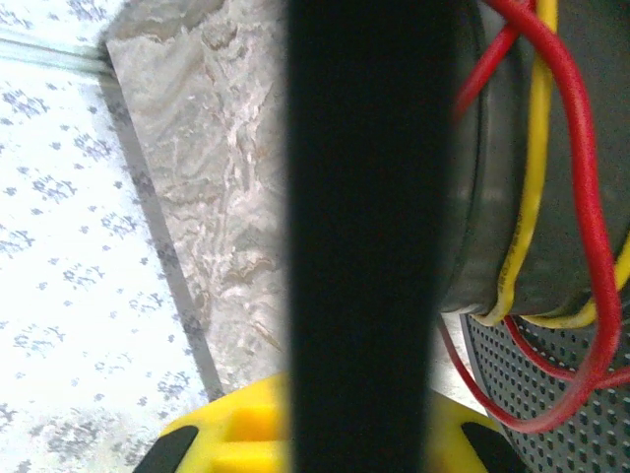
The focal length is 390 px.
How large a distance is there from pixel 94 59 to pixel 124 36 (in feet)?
0.274

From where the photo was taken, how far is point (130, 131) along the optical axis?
1.930 ft

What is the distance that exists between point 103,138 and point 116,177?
0.062 metres

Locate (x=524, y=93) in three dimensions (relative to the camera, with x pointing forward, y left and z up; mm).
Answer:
(68, -36, 25)

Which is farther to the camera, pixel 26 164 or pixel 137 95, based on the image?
pixel 137 95

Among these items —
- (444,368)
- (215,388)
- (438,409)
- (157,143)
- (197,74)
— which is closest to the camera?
(438,409)

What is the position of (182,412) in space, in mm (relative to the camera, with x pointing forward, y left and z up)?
(527, 188, -240)

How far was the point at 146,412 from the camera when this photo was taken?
0.489 m

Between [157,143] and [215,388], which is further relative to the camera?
[215,388]

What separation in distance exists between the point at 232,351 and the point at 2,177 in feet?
1.108

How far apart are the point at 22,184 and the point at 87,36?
0.227m

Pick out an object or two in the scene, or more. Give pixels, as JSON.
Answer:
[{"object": "wire", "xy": [591, 197]}, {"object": "spool", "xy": [566, 197]}]

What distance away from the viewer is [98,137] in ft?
1.804

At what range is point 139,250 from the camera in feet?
1.797

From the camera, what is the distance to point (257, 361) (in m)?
0.473

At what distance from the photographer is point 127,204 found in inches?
21.85

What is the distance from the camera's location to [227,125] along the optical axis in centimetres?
43.2

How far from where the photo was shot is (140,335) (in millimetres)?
513
